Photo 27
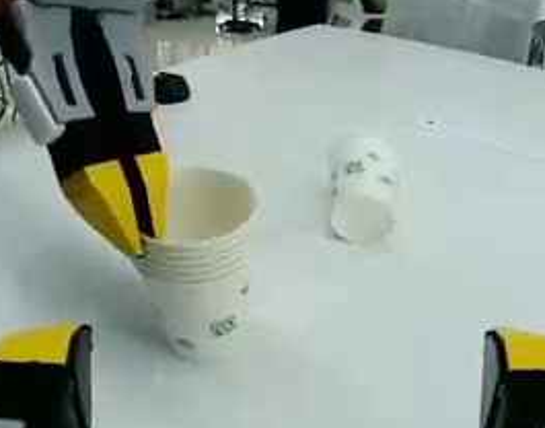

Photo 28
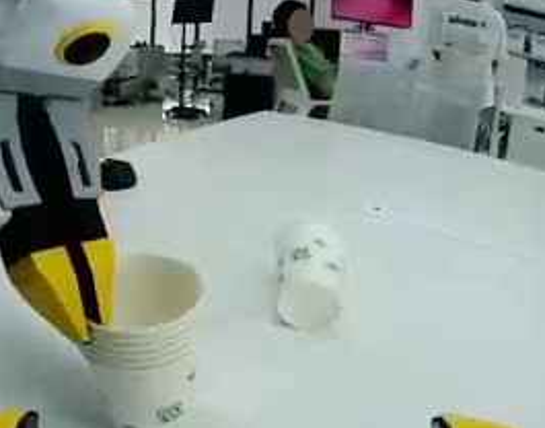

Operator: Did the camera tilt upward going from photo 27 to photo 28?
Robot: yes
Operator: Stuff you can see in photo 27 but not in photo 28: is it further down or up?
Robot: down
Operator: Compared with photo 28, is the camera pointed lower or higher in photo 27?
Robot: lower
